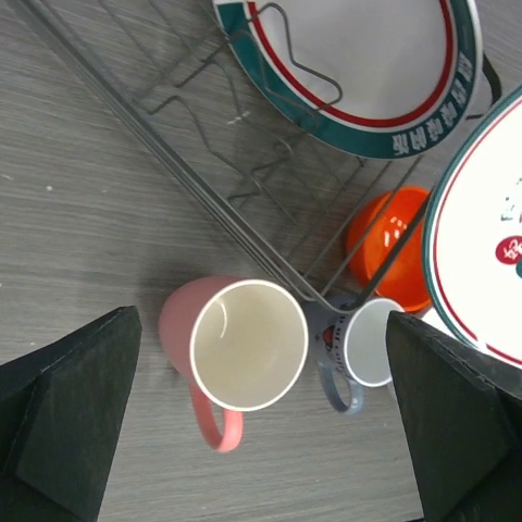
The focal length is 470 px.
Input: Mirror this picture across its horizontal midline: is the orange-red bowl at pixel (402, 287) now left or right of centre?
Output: right
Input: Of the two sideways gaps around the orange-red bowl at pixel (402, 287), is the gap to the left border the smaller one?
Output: no
